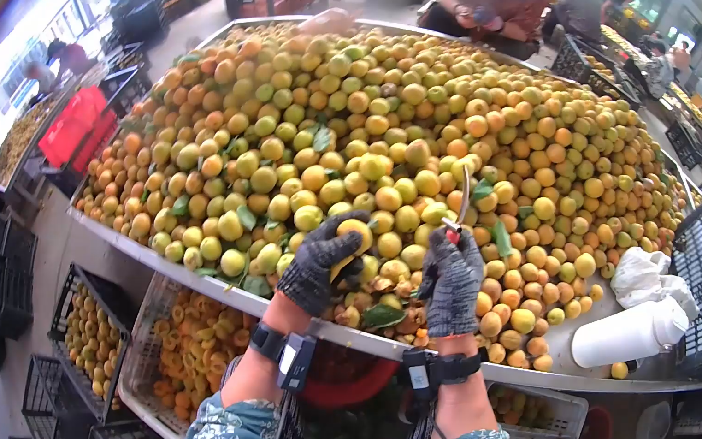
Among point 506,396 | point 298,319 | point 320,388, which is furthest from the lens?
point 320,388

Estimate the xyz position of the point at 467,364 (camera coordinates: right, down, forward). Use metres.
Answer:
(0.133, 0.165, 0.276)

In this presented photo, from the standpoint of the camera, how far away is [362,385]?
610mm

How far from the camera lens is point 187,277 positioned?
1.427ft

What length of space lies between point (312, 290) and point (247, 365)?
12.7cm

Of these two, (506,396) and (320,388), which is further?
(320,388)

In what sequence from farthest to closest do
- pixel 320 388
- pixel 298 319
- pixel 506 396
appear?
pixel 320 388 → pixel 506 396 → pixel 298 319

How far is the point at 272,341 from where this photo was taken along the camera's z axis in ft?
1.00

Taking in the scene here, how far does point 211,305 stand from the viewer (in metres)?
0.63

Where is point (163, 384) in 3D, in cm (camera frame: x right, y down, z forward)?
(-59.5, 47.6, 61.7)

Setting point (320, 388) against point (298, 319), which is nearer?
point (298, 319)

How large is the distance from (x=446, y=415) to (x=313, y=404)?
50.9 centimetres

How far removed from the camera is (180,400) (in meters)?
0.56

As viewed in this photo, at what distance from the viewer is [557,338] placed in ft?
1.32

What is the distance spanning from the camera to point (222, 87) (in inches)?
22.21

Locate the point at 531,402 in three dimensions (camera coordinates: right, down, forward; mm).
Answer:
(493, 494, 543)

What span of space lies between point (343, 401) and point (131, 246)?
24.56 inches

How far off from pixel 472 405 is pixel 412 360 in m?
0.10

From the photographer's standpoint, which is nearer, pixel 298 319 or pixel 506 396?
pixel 298 319

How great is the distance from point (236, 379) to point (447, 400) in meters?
0.26

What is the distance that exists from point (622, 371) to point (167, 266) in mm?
941

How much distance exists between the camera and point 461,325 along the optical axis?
0.934 ft

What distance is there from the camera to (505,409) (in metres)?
0.49
